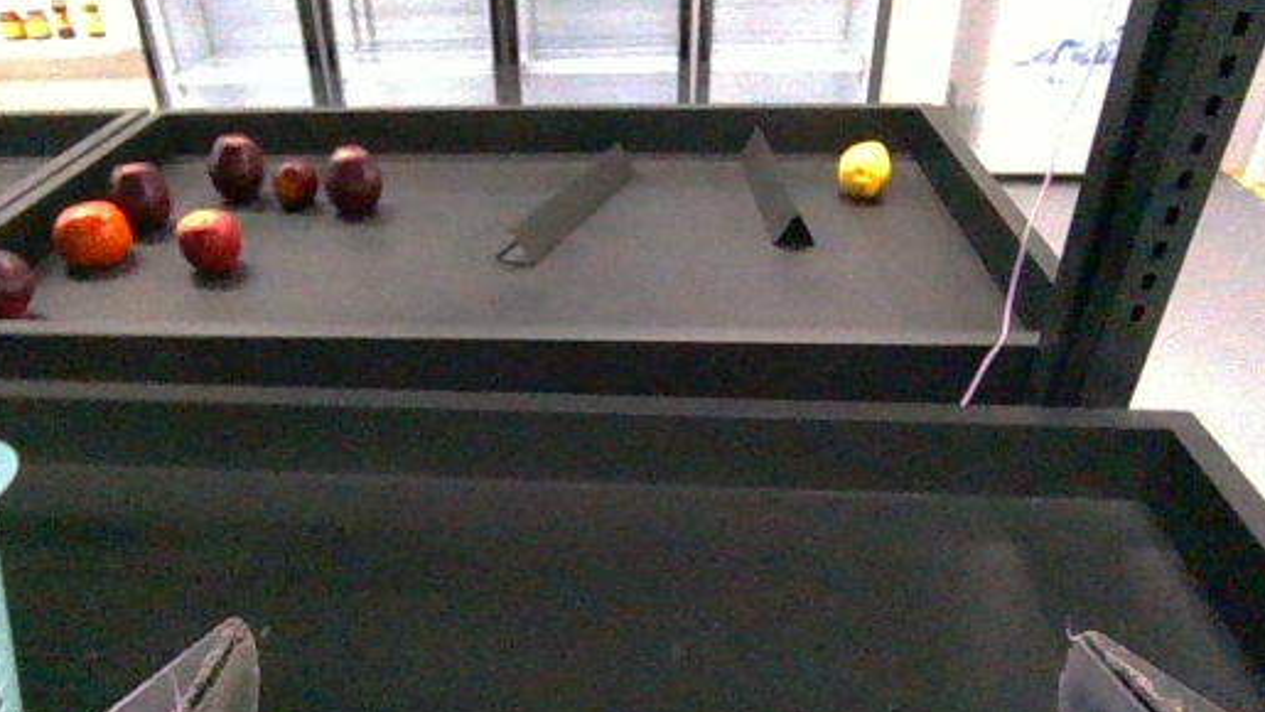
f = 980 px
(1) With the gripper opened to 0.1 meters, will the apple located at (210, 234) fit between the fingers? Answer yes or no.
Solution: Yes
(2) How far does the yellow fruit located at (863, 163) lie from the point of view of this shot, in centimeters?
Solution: Approx. 130.6 centimeters
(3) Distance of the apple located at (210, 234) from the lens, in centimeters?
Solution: Approx. 115.1 centimeters
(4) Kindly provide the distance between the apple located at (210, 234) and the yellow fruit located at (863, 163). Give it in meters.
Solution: Approx. 0.841 meters
